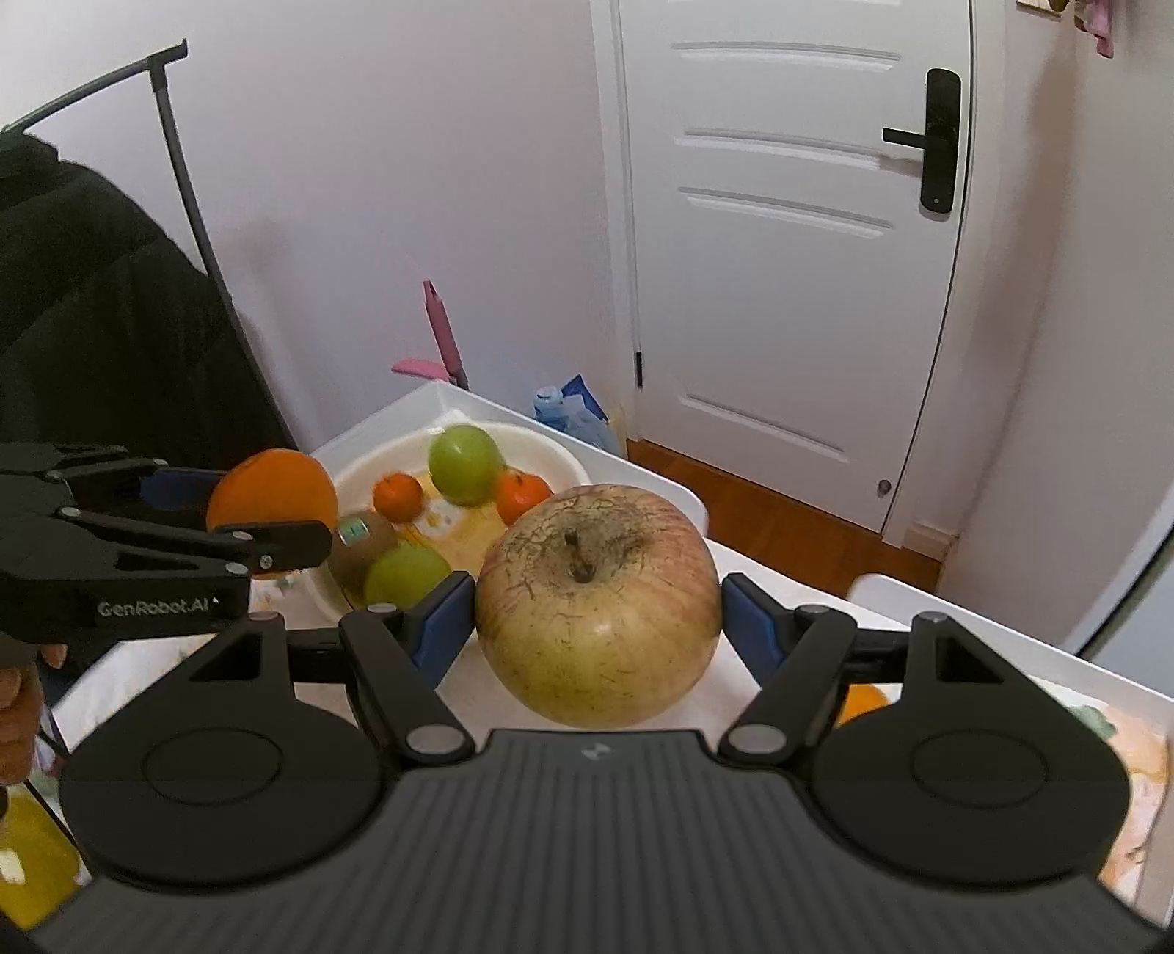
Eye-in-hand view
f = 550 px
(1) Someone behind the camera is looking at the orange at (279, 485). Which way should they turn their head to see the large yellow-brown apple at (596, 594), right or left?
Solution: Right.
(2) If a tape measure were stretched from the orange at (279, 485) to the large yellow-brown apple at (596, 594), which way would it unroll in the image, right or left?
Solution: Right.
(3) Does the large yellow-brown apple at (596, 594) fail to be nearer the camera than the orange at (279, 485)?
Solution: No.
